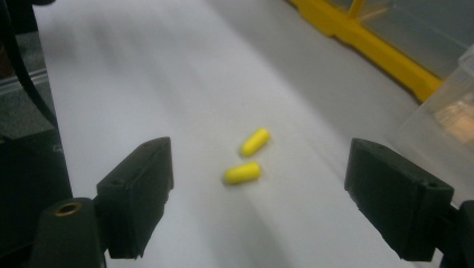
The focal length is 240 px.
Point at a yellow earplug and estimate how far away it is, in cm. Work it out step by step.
Location: (258, 137)
Edges: (242, 154), (266, 130)
Apparent span = sqrt((266 - 242)**2 + (154 - 130)**2) = 34 px
True span ~ 2.6 cm
Depth = focal length * true span / apparent span = 240 * 2.6 / 34 = 18.4 cm
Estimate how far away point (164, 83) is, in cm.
22.4
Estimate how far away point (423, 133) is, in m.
0.160
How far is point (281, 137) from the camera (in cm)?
19.7
